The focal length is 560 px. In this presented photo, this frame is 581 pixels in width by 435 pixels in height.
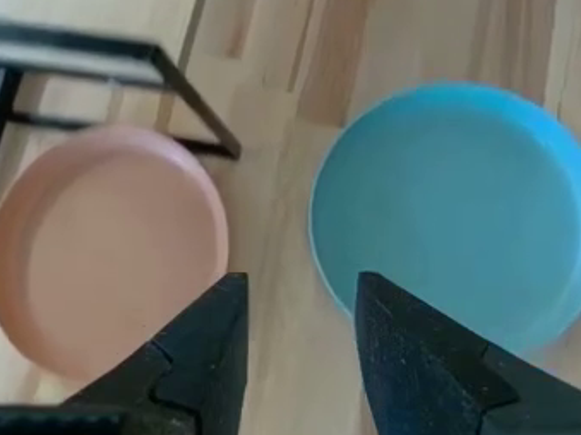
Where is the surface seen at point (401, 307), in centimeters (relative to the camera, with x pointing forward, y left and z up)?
(8.9, -1.7, -1.4)

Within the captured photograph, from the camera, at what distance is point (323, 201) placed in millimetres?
386

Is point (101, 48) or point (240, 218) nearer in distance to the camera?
point (101, 48)

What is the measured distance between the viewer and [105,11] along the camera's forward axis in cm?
28.5

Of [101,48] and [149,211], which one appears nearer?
[101,48]

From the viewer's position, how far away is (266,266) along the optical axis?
395mm

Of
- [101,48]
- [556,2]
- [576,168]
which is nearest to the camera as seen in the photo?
[101,48]

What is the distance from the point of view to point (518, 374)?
68 millimetres

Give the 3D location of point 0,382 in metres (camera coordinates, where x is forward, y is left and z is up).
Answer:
(0.400, 0.214, -0.122)

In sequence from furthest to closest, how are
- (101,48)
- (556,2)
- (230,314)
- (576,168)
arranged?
1. (556,2)
2. (576,168)
3. (101,48)
4. (230,314)

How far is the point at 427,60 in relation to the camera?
1.356 feet

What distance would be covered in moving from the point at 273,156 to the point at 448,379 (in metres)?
0.351

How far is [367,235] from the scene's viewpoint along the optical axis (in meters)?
0.386

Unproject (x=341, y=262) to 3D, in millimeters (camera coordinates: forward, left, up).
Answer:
(380, -34, -30)

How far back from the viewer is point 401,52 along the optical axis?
417 mm

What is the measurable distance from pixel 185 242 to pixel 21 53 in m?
0.178

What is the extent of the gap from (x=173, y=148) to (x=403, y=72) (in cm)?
17.9

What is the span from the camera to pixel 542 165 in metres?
0.384

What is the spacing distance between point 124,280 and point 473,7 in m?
0.330

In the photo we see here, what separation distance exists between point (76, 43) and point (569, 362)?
0.340 m

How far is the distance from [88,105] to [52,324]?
0.575ft

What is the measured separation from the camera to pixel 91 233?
41.5cm
